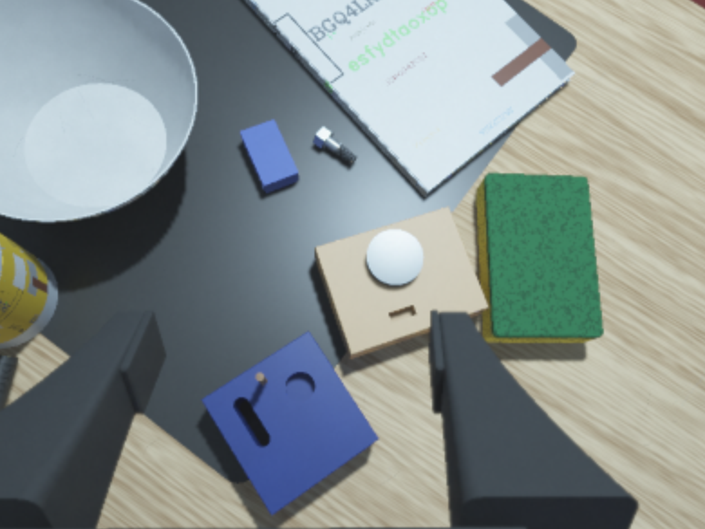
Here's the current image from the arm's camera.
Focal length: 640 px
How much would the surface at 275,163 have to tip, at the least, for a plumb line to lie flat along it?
about 90°
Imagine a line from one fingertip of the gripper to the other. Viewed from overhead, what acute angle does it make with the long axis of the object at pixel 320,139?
about 37°
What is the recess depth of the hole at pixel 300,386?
about 8mm
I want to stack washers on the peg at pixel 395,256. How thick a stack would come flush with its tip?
about 6mm
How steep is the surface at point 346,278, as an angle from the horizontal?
about 0°
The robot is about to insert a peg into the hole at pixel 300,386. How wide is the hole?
about 17mm
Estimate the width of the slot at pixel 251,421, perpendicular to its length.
about 9mm
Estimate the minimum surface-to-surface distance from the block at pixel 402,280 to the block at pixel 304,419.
about 14mm
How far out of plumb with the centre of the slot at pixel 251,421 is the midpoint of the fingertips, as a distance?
about 34mm
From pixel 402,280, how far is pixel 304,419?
about 98mm
